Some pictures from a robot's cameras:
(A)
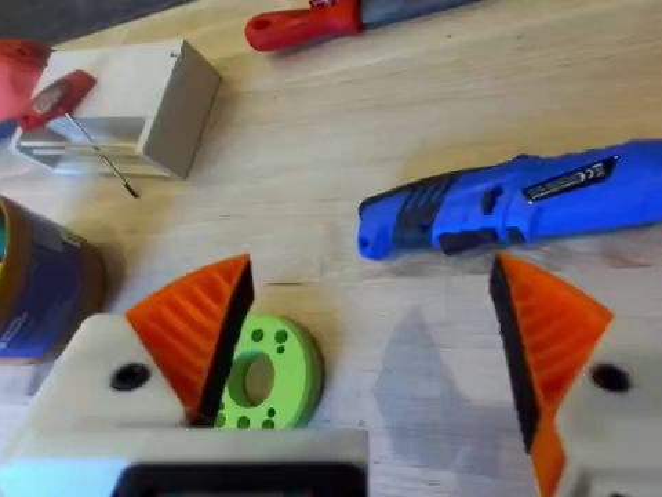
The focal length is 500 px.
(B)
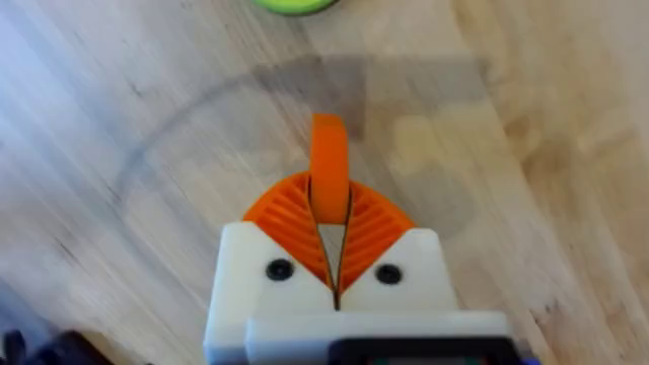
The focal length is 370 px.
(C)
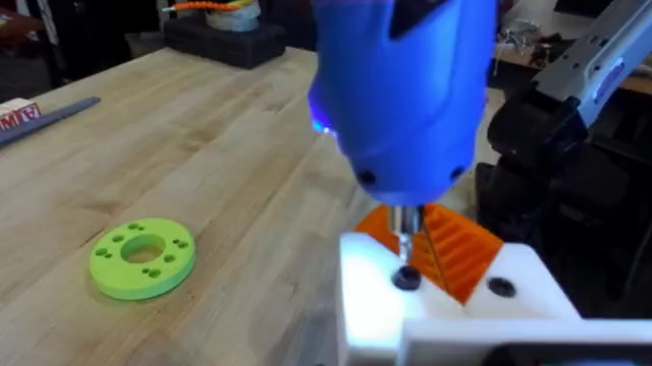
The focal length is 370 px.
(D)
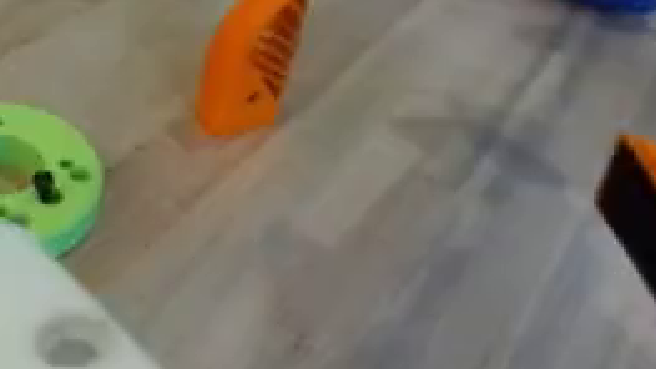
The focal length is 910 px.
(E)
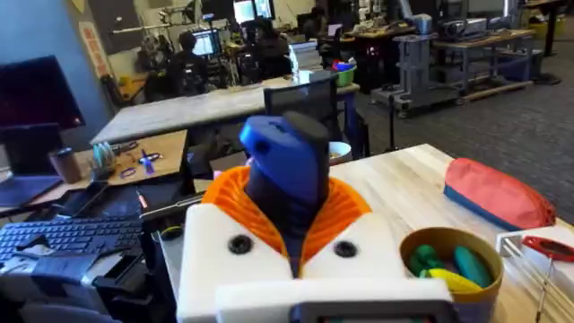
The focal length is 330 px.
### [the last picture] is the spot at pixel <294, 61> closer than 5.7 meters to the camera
yes

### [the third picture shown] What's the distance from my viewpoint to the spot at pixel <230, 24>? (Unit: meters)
The camera is 0.801 meters from the spot at pixel <230, 24>.

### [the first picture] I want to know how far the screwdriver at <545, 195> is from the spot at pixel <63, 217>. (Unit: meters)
Around 0.457 meters.

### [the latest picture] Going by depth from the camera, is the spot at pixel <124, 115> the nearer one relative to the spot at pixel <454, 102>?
yes

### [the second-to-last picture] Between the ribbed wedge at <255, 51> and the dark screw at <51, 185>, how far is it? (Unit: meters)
I'd say 0.118 meters.

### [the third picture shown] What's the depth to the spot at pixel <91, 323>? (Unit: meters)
Estimated at 0.298 meters.

